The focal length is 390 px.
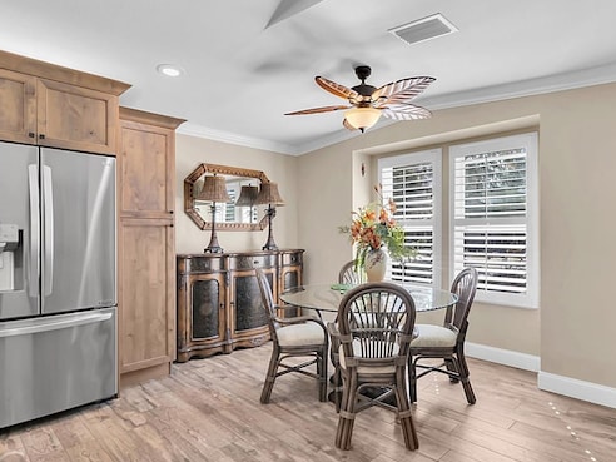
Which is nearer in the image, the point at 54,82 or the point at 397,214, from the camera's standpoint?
the point at 54,82

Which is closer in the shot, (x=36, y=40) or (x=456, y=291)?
(x=36, y=40)

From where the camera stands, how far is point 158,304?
3.67 m

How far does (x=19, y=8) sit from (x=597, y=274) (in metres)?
4.18

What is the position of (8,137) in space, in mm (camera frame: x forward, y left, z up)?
(2675, 1944, 610)

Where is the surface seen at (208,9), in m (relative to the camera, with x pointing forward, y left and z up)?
(2.26, 0.56, 1.25)

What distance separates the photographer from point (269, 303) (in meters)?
3.10

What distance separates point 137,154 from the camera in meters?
3.57

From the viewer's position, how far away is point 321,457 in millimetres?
2269

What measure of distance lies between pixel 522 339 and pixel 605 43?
2568 millimetres

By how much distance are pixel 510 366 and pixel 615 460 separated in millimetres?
1575

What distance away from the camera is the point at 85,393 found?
2.96 metres

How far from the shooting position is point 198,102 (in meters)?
3.75

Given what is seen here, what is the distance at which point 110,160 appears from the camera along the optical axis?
10.2ft

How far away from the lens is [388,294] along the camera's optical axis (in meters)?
2.32

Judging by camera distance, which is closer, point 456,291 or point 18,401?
point 18,401

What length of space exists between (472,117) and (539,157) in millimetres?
702

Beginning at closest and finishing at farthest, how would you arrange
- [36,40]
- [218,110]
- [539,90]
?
[36,40] → [539,90] → [218,110]

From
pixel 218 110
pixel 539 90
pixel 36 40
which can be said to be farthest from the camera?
pixel 218 110

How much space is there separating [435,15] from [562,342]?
2.66 meters

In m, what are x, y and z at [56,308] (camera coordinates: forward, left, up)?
(2.84, 1.75, -0.55)

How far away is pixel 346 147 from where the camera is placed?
488 cm

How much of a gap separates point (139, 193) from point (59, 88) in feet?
3.30
